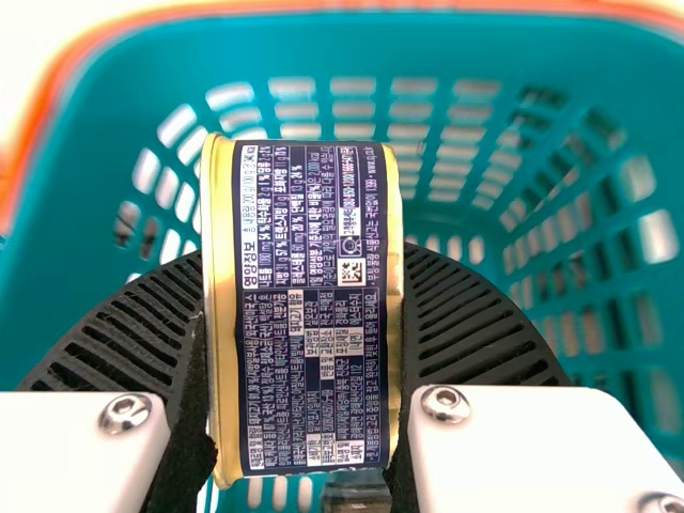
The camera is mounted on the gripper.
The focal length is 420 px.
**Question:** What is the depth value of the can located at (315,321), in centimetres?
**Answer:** I'd estimate 10 cm.

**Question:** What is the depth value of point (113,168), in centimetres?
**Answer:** I'd estimate 18 cm.

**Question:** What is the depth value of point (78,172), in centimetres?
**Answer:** I'd estimate 16 cm.

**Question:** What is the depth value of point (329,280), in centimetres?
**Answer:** I'd estimate 10 cm.

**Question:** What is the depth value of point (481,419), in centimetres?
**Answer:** I'd estimate 7 cm.

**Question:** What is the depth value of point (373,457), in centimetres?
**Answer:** I'd estimate 11 cm.

